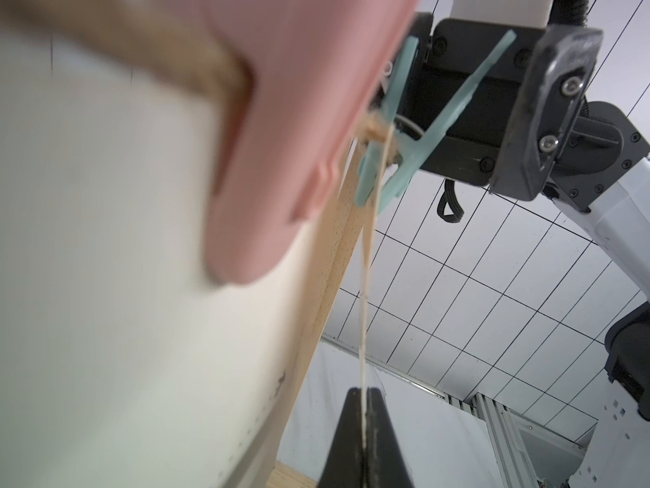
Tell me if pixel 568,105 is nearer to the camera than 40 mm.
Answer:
no
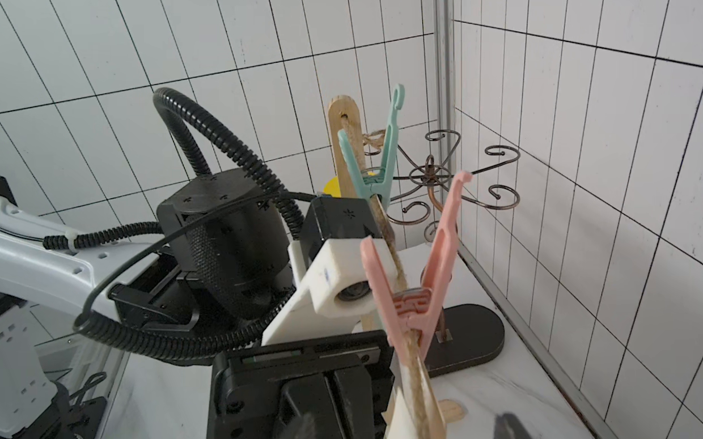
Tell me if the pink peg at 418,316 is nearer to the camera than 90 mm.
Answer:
no
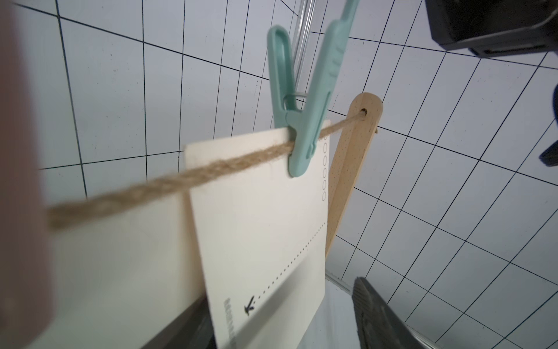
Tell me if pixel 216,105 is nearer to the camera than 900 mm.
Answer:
yes
